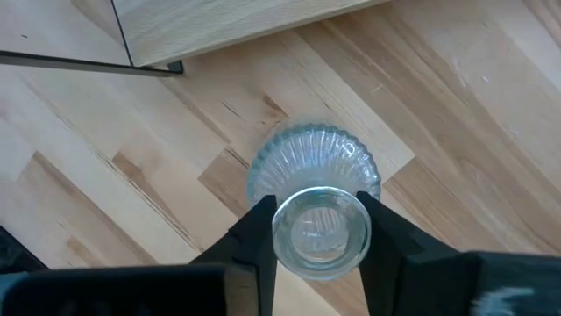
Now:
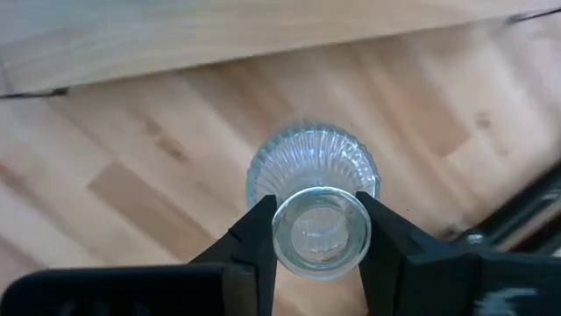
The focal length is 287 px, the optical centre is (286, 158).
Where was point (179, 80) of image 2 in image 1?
[301, 46]
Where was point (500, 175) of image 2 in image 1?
out of view
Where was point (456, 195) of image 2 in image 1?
out of view
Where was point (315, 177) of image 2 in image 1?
moved
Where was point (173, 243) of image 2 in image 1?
hidden
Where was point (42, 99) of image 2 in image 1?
[158, 79]
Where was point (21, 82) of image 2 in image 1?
[142, 53]
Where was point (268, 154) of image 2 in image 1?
moved
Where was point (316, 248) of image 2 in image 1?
moved
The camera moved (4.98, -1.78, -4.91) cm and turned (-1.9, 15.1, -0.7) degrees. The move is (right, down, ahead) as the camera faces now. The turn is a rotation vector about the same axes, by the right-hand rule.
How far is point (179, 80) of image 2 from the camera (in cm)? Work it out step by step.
Same point in image 1: (301, 46)
Lens distortion: small
Without the rotation = (301, 46) rotated by (1.9, -15.1, 0.7) degrees = (226, 32)
Disparity in y = 32 - 80 = -48 px
Pixels from centre = 32 - 158 = -126 px
Depth = (focal length * move down - pixels from centre * move ahead) / disparity = (287 * (-1.78) - (-126) * (-4.91)) / (-48) = (-510.86 - 618.66) / (-48) = -1129.52 / (-48) = 23.5 cm
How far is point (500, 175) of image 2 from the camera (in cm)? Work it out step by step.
Same point in image 1: out of view, so can't triangulate
Depth by eye ≈ 29.2 cm
